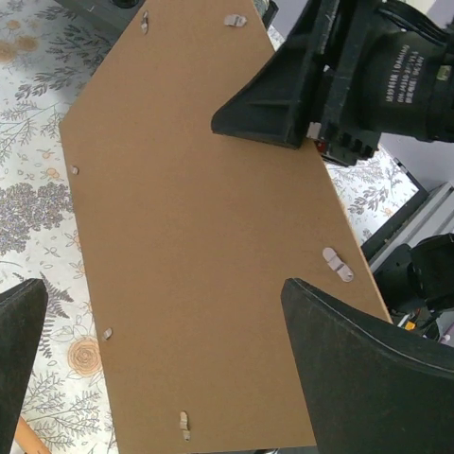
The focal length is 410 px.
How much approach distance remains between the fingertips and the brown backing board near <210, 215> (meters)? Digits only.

0.132

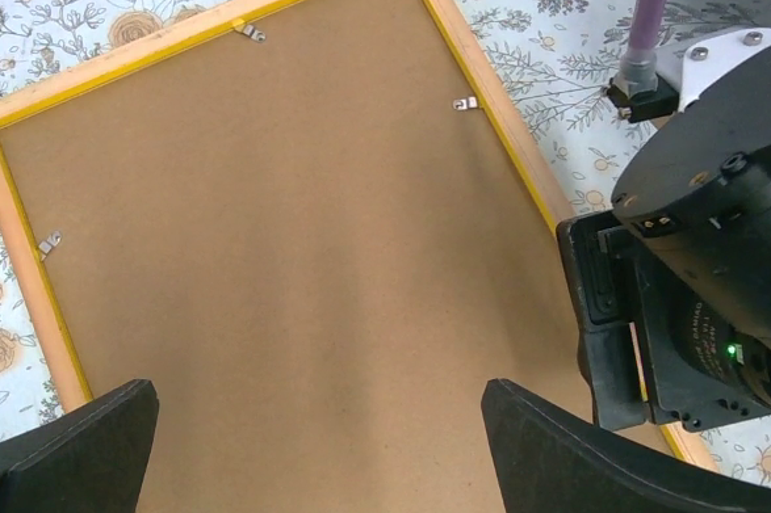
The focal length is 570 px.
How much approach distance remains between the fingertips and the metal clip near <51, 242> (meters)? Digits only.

0.197

